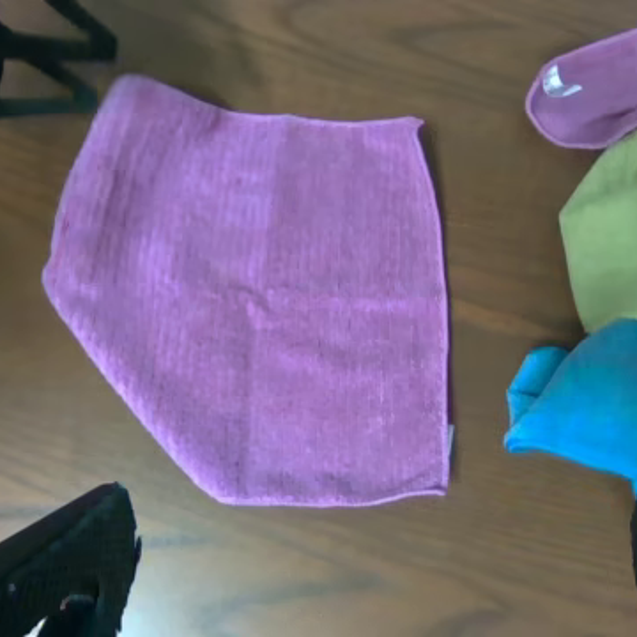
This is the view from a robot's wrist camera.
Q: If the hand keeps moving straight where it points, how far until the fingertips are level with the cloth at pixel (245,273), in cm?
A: Approx. 32.7 centimeters
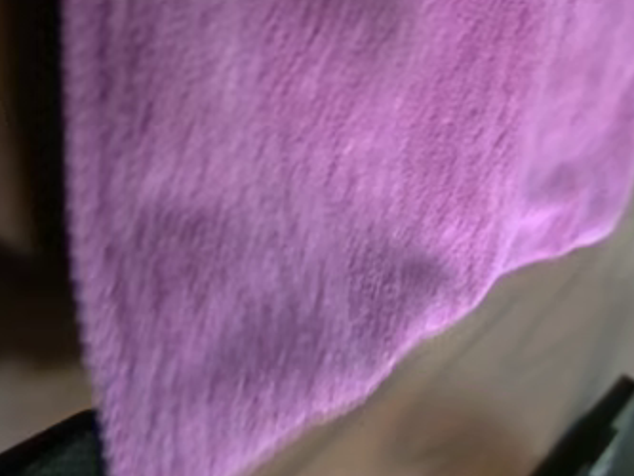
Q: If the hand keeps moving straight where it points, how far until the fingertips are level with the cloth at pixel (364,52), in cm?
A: Approx. 6.4 centimeters
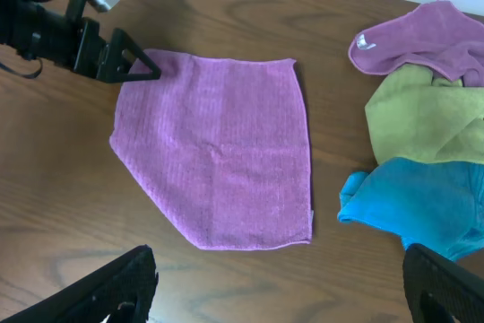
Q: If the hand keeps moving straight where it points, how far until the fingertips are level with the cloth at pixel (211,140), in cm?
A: Approx. 33.5 centimeters
